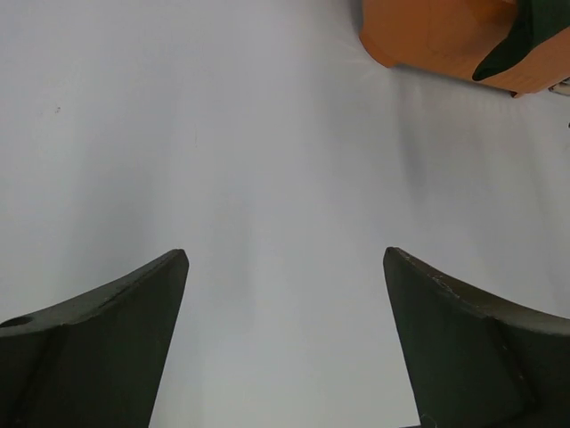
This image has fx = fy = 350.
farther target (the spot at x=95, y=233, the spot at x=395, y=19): spot at x=395, y=19
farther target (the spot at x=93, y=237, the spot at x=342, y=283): spot at x=342, y=283
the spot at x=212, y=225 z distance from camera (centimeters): 37
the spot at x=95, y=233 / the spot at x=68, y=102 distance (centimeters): 14
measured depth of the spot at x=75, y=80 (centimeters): 37
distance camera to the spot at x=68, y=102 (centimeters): 36
